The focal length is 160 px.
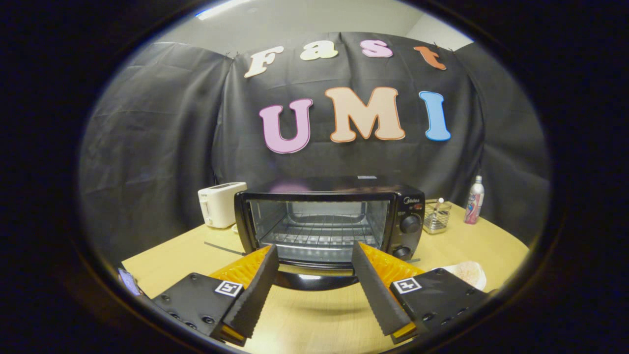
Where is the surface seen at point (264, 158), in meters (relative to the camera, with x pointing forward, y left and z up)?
(0.824, 0.290, 0.154)

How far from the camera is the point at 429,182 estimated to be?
0.679 meters

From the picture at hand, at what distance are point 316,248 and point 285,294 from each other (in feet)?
0.464

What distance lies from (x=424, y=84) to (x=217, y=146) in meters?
1.292

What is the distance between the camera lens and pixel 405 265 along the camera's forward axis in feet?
0.294

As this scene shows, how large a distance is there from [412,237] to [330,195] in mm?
173

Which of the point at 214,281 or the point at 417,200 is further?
the point at 417,200

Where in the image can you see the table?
[319,319]

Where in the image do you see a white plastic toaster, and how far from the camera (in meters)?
(219, 204), 0.484 meters

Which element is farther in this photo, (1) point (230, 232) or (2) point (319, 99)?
(2) point (319, 99)

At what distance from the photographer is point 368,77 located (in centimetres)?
62.0

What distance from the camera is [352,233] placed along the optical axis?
395mm

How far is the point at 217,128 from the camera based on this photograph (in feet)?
2.752

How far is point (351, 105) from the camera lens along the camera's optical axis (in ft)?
2.172

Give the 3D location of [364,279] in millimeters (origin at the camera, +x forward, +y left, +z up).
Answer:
(99, -36, -84)

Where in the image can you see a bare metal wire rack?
(319, 234)

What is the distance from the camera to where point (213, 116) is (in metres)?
0.810

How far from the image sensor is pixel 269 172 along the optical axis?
32.72 inches

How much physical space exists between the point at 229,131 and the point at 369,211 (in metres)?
0.926

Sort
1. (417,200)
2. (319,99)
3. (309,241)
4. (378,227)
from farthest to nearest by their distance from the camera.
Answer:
(319,99) → (309,241) → (378,227) → (417,200)
